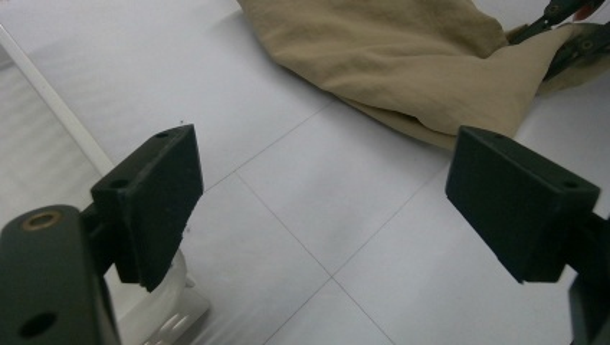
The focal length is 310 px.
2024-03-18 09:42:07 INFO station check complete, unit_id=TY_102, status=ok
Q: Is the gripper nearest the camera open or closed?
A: Open
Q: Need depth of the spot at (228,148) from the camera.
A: Roughly 21.7 centimeters.
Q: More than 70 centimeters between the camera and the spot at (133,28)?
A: No.
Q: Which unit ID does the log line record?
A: TY_102
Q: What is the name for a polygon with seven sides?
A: A polygon with seven sides is called a heptagon.
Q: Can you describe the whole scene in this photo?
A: Two dark gripper fingers stand apart on either side of the view, above a pale surface marked with thin lines. A piece of tan fabric lies across the top, with another dark gripper-like tool touching it at the upper right. A whitish object with a raised edge is partly visible on the left.
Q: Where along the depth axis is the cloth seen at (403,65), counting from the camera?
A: 22.5 centimeters from the camera.
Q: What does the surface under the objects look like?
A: Pale and flat, with thin dark lines
